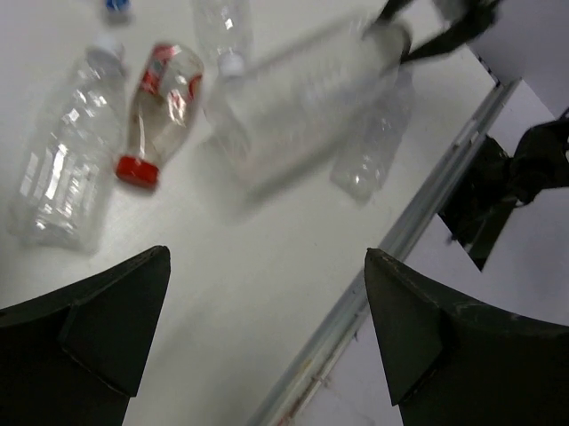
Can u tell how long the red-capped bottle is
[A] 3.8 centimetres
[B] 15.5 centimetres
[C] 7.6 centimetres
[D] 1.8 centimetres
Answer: [B] 15.5 centimetres
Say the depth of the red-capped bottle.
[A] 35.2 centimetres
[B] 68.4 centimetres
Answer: [A] 35.2 centimetres
